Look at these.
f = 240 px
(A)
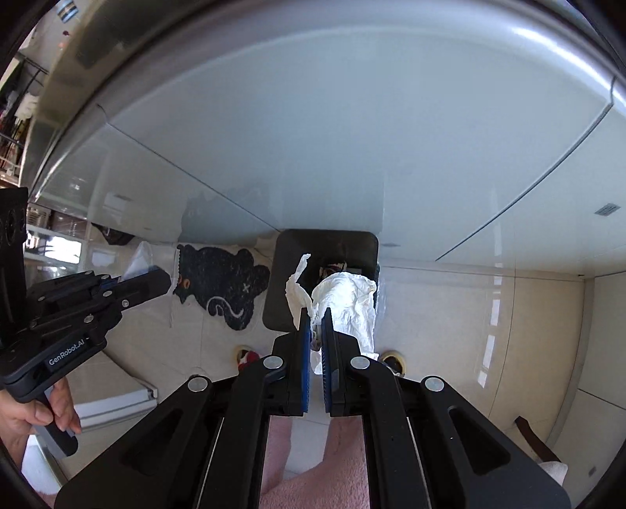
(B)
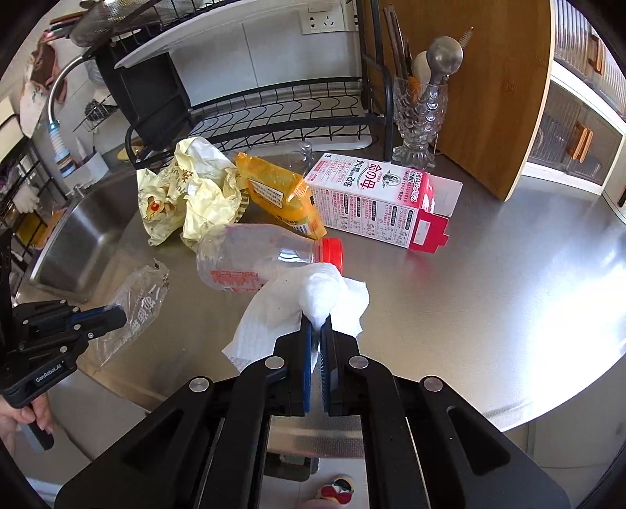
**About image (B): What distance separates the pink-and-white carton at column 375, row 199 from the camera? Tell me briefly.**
7.7 inches from the camera.

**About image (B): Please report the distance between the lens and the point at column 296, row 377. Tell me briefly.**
Somewhere near 2.9 inches.

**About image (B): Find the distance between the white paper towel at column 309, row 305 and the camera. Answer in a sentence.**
It's 4.2 inches away.

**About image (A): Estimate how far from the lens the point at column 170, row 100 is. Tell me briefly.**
Close to 4.6 inches.

